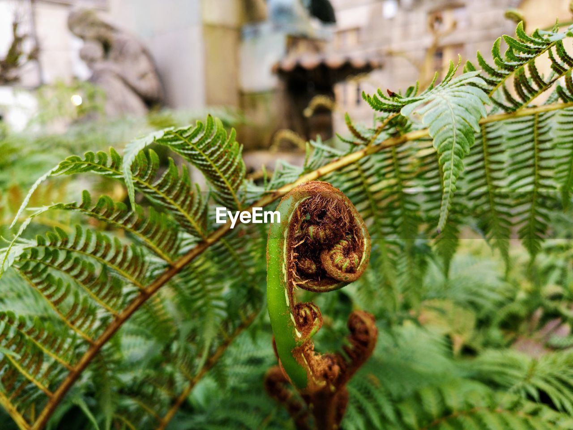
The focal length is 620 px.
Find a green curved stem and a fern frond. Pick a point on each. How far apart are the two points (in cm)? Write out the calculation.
Green curved stem: pixel (310, 265), depth ≈ 38.5 cm
Fern frond: pixel (445, 122), depth ≈ 38.3 cm
Offset across the image ≈ 12.1 cm
Depth offset = 38.5 − 38.3 = 0.2 cm
Straight-line distance = √(offset across the image² + depth offset²) = √(12.1² + 0.2²) = 12.1 cm
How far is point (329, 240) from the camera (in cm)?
38.5
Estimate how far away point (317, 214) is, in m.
0.39
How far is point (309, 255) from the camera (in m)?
0.39
